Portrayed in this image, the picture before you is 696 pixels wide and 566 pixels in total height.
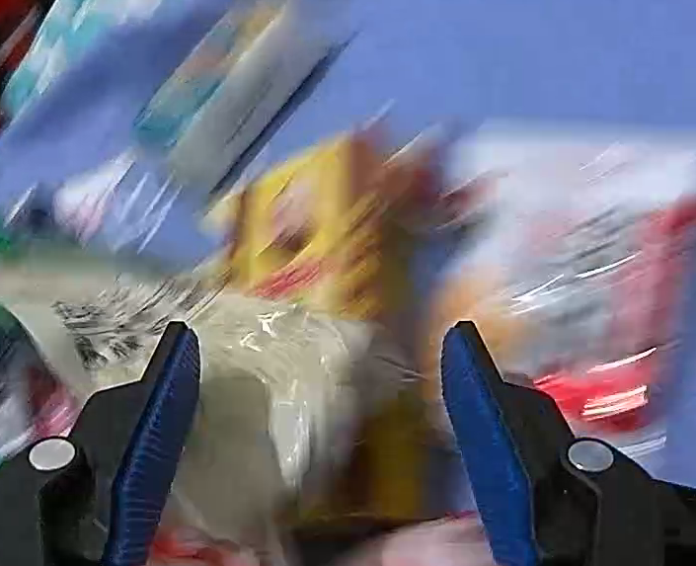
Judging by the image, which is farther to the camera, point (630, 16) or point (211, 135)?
point (211, 135)

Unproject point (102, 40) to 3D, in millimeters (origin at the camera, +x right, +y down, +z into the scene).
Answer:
(-159, -153, 346)

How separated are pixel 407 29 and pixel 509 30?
5.2cm

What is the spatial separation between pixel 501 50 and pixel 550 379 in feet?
0.435

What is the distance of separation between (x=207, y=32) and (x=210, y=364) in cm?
24.7

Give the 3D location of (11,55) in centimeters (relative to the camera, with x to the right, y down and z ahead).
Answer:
(-109.1, -70.5, 164.8)

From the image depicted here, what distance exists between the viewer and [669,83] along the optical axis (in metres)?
0.159

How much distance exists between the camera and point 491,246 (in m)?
0.150

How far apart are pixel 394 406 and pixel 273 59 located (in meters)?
0.187

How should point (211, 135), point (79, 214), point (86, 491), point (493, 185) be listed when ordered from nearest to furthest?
point (86, 491) < point (493, 185) < point (211, 135) < point (79, 214)

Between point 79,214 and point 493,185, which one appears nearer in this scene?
point 493,185

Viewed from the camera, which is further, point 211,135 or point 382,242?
point 211,135

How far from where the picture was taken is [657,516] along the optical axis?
0.067 m

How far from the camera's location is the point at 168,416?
0.315 feet

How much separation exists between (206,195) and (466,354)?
0.196m

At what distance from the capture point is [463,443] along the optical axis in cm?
10.1

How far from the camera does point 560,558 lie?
0.067 m

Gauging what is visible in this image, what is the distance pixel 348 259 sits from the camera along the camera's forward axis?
0.518ft

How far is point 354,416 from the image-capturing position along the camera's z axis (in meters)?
0.126

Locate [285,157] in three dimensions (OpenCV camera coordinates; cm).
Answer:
(-2.6, -5.3, 25.4)

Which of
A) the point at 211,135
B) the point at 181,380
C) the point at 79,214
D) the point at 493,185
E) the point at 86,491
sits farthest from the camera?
the point at 79,214

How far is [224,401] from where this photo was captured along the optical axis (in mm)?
125

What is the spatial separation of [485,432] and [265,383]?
5.2 centimetres
